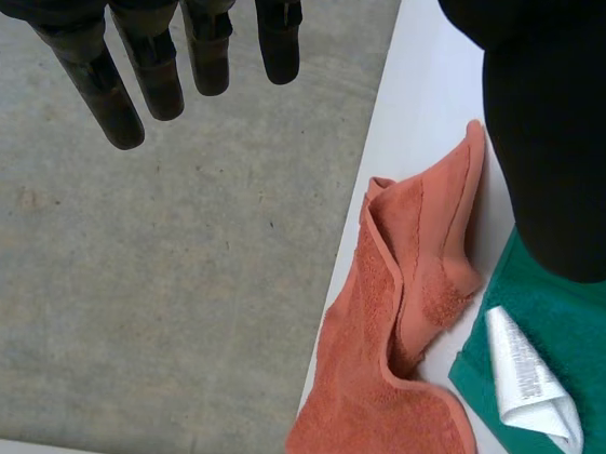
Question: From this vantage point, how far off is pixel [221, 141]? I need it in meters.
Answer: Approx. 0.561 m.

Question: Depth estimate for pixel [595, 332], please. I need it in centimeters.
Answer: Approx. 16.1 cm.

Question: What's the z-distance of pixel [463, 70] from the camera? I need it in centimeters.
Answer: Approx. 33.8 cm.

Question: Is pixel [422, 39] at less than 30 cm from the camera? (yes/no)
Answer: No.

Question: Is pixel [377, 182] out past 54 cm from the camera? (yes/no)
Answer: No.

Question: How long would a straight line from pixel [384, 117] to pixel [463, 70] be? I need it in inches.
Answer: Approx. 7.5 in.

